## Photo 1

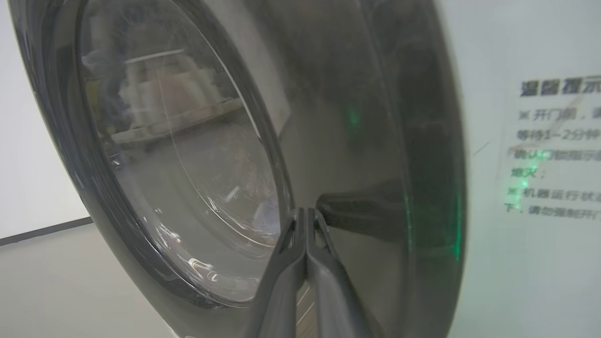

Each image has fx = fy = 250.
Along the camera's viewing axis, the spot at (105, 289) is 75.0 centimetres out.
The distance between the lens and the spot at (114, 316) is 64.7 centimetres.
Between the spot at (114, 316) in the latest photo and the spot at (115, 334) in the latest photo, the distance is 6.7 centimetres.
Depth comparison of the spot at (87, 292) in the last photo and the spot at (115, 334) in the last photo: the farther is the spot at (87, 292) in the last photo.
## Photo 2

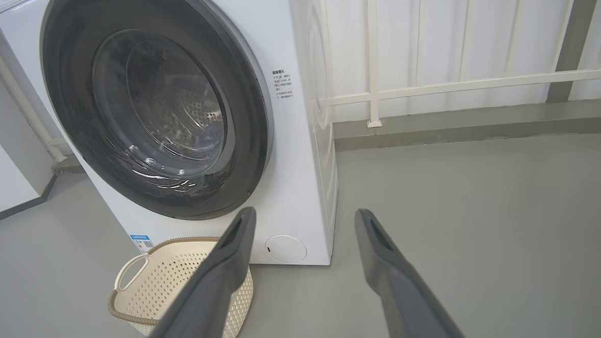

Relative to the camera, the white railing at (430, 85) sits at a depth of 114.5 centimetres.
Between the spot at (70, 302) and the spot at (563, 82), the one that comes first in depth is the spot at (70, 302).
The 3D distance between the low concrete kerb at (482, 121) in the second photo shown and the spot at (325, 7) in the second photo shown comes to 84.5 centimetres.
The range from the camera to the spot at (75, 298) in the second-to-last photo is 73.1 centimetres.
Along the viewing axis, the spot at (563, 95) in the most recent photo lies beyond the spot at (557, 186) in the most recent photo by 35.3 centimetres.
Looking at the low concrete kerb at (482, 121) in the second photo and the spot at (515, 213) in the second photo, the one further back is the low concrete kerb at (482, 121) in the second photo.
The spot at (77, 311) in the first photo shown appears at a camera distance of 68.3 centimetres.
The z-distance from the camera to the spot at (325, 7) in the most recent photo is 102.4 centimetres.
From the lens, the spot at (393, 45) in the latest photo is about 110.2 centimetres away.
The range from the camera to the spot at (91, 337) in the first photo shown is 59.3 centimetres.
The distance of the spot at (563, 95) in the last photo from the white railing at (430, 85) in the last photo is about 60.1 centimetres.
